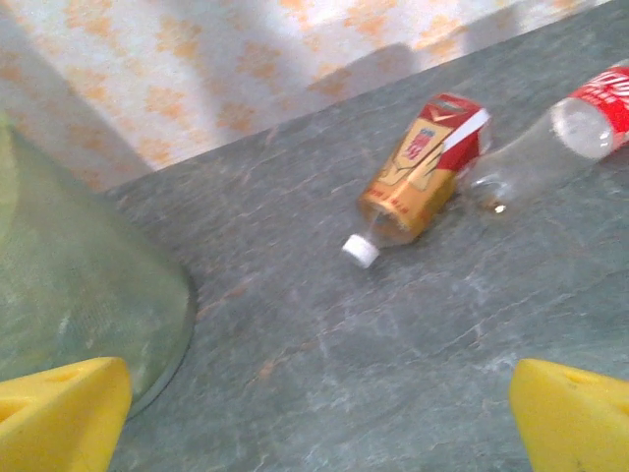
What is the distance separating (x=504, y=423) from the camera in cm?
27.4

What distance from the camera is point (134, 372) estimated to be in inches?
14.51

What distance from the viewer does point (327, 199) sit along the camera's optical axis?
1.461ft

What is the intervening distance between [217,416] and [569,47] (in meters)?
0.536

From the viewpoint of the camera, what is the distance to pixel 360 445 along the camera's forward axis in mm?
302

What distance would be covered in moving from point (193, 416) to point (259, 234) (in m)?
0.203

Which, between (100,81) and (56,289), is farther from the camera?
(100,81)

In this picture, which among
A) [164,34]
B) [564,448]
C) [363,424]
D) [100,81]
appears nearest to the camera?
[564,448]

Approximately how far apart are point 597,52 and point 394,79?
0.722 ft

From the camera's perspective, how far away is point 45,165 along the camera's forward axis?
0.275 metres

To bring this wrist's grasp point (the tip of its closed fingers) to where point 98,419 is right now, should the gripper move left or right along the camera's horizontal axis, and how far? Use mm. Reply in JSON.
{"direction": "left", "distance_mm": 48}

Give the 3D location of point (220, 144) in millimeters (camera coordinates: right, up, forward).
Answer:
(-147, 133, 577)

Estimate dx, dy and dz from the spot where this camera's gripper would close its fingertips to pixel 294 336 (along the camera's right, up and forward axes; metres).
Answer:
(-0.024, -0.066, 0.279)

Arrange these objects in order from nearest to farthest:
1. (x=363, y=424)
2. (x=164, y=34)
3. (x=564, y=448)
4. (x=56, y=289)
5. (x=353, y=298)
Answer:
(x=564, y=448)
(x=56, y=289)
(x=363, y=424)
(x=353, y=298)
(x=164, y=34)

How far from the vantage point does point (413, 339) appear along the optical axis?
328 mm

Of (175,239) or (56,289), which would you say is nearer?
(56,289)

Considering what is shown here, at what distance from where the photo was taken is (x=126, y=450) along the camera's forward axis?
14.90 inches

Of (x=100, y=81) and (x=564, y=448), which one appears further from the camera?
(x=100, y=81)

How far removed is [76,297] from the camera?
0.295 meters

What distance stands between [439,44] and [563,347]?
36.9 cm

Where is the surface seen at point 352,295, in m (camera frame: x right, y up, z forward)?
(0.033, -0.060, 0.371)

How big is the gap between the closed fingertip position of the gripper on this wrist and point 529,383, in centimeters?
4.8

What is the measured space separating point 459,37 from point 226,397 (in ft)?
1.584

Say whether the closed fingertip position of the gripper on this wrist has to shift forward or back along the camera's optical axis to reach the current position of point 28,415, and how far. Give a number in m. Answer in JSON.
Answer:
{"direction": "back", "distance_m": 0.030}

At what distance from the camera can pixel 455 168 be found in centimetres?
34.3

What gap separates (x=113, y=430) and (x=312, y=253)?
33.1cm

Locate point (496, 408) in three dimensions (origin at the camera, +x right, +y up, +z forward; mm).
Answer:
(131, -129, 280)
